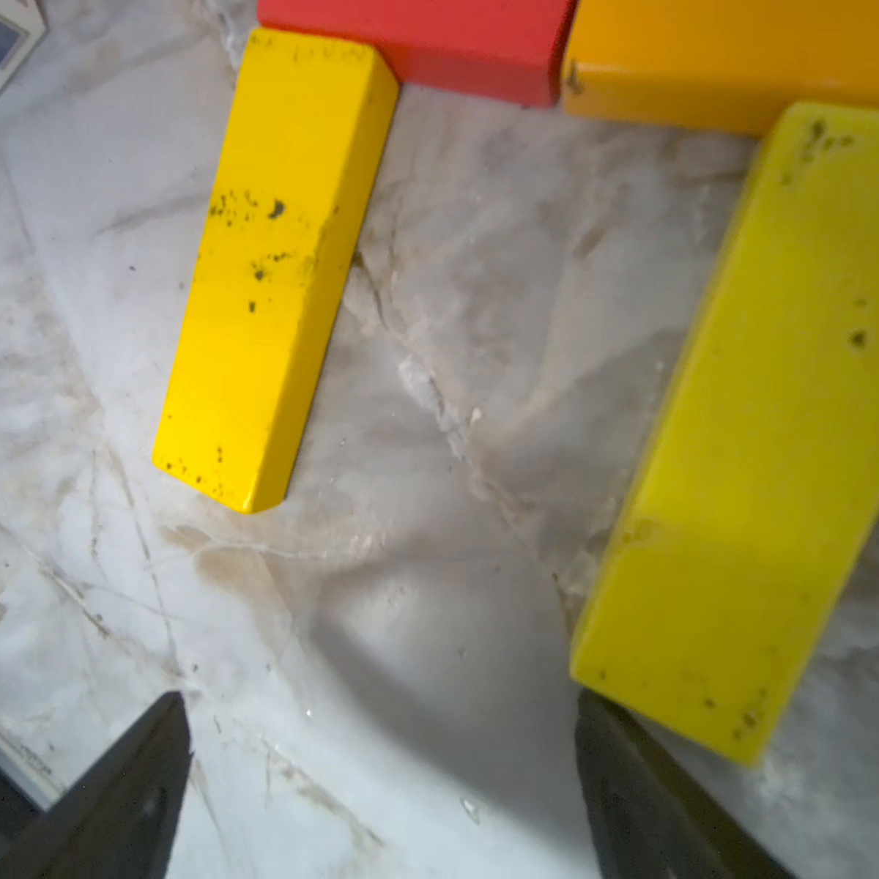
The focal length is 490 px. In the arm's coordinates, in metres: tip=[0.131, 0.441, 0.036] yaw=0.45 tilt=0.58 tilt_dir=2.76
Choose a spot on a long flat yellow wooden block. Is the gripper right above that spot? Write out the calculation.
Long flat yellow wooden block: pixel (817, 428)
Going straight down, the gripper lands at: (418, 676)
Offset right in the image ≈ 0.065 m
Offset up in the image ≈ 0.053 m
Image right, in the arm's axes = (cos(yaw), sin(yaw)) = (cos(0.45), sin(0.45)) = (0.900, 0.435)
Image up, in the arm's axes = (-sin(yaw), cos(yaw)) = (-0.435, 0.900)
Move = offset right × image right + offset up × image up = 0.065 × (0.900, 0.435) + 0.053 × (-0.435, 0.900) = (0.035, 0.076) m
New position = tip + move = (0.131, 0.441) + (0.035, 0.076) = (0.166, 0.517) m
Distance to move = √(0.035² + 0.076²) = 0.084 m
Lined up (within 0.02 m)? 0.084 ≥ 0.02, so no
